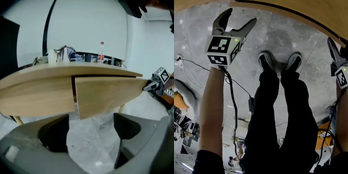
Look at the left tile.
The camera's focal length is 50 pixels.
Operator: Say how far the point at (85, 51) is from the point at (99, 62).
1) 116.9 centimeters
2) 167.5 centimeters
3) 81.5 centimeters
4) 56.9 centimeters
Robot: 4
Operator: The point at (62, 43) to the point at (64, 43), how far?
1) 4.3 centimeters
2) 2.5 centimeters
3) 1.4 centimeters
4) 0.8 centimeters
Robot: 2
Operator: Find the real distance, not the image one, between the point at (76, 55) and the point at (68, 131).
1) 92.2 centimeters
2) 146.4 centimeters
Robot: 1
Operator: What's the distance from my viewpoint to the point at (62, 43)?
1) 47.6 centimeters
2) 32.1 centimeters
3) 104.3 centimeters
4) 70.5 centimeters
Robot: 4
Operator: Let me know the depth of the point at (121, 131).
1) 5.1 centimeters
2) 2.4 centimeters
3) 11.0 centimeters
Robot: 1
Operator: Range to the point at (85, 51)?
1) 84.5 centimeters
2) 51.8 centimeters
3) 19.5 centimeters
4) 31.8 centimeters
Robot: 1
Operator: Identify the one closer to the camera: the point at (76, 55) or the point at (99, 62).
1) the point at (99, 62)
2) the point at (76, 55)
Robot: 1
Operator: Need to know the nearer one: the point at (64, 43) or the point at (68, 131).
1) the point at (68, 131)
2) the point at (64, 43)
Robot: 1
